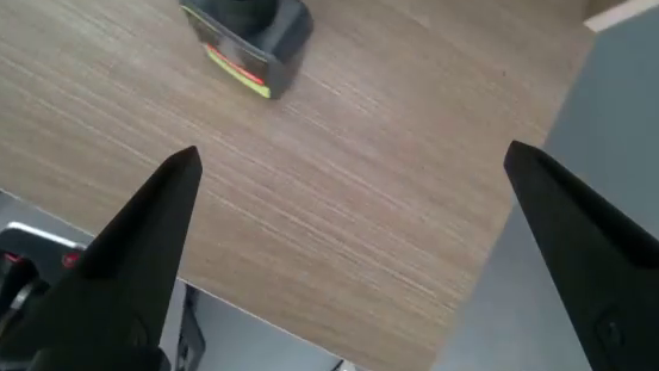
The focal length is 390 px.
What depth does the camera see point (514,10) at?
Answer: It's roughly 314 millimetres from the lens.
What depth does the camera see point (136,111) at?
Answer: It's roughly 263 millimetres from the lens.
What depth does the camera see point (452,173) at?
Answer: It's roughly 305 millimetres from the lens.
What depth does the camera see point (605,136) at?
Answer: It's roughly 1068 millimetres from the lens.
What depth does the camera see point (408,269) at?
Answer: It's roughly 301 millimetres from the lens.
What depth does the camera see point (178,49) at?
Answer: It's roughly 268 millimetres from the lens.
